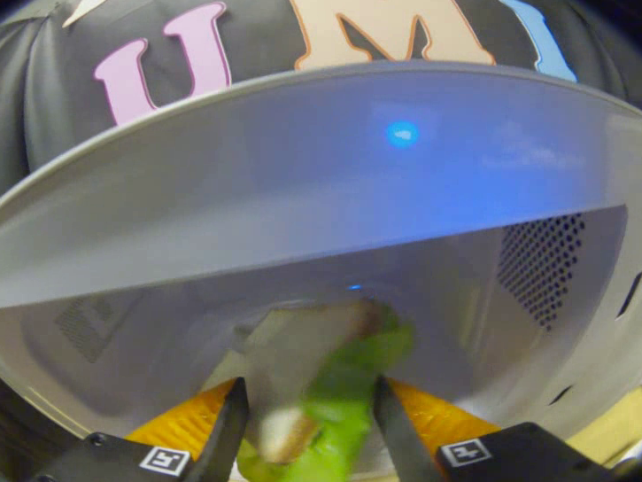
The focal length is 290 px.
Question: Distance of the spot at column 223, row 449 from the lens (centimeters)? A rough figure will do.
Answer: Approximately 8 centimeters.

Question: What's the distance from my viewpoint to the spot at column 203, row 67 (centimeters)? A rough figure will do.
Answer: Roughly 35 centimeters from the viewpoint.

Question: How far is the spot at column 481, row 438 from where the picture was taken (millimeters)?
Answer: About 60 millimeters from the camera.

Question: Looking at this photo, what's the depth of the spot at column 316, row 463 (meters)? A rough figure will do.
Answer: 0.10 meters from the camera.

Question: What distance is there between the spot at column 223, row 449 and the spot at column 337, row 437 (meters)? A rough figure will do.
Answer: About 0.06 meters.

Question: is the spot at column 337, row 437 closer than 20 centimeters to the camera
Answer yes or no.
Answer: yes

